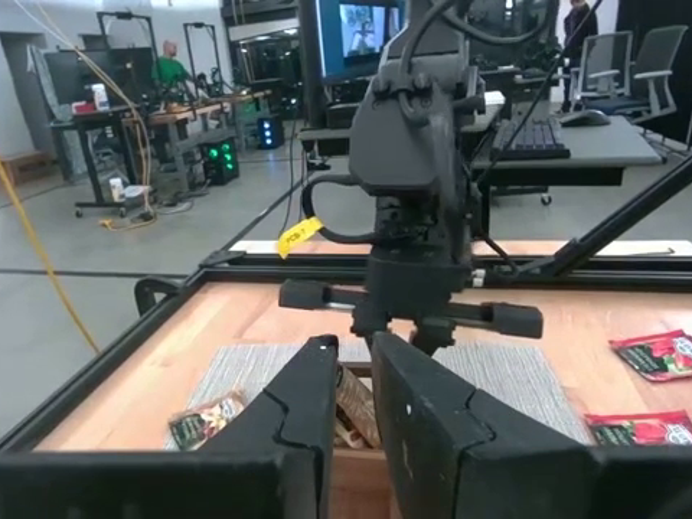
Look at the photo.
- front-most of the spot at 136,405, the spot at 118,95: the spot at 136,405
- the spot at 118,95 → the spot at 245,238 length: 2.07 metres
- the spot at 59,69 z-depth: 3.97 metres
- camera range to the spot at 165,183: 4.75 metres
